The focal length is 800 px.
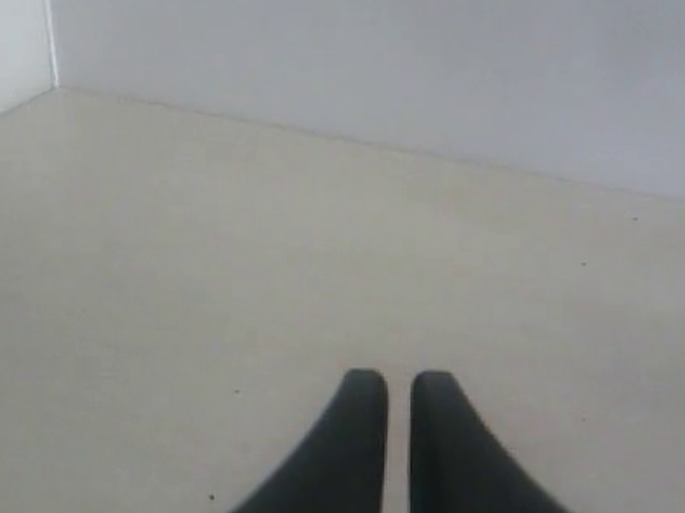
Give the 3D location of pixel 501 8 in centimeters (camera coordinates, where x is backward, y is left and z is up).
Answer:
(-59.9, -12.0, 18.8)

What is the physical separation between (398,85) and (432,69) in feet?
0.106

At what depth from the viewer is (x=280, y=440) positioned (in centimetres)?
38.3

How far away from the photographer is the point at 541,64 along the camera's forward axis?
613 millimetres

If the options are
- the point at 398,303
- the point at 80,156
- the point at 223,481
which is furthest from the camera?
the point at 80,156

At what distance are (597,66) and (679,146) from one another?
3.71 inches

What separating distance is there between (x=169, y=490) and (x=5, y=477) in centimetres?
6.8

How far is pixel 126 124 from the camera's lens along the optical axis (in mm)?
693

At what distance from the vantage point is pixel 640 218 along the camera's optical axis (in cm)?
60.3

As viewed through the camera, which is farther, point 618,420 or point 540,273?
point 540,273

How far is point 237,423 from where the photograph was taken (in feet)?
1.286

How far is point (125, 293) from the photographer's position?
480 millimetres

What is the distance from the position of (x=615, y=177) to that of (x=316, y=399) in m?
0.363

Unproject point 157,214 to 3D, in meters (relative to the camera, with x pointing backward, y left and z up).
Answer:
(-0.565, 0.126, 0.029)

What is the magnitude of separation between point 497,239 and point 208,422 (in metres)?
0.258

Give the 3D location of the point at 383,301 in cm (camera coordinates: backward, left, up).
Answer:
(-48.7, -2.5, -2.7)

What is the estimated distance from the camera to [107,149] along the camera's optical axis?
0.649m

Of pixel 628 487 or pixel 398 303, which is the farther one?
pixel 398 303

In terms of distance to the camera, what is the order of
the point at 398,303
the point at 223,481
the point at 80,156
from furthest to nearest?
the point at 80,156 → the point at 398,303 → the point at 223,481

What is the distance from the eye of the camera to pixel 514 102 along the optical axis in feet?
2.084

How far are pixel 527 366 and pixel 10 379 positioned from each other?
0.264 metres

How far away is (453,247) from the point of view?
0.548 m
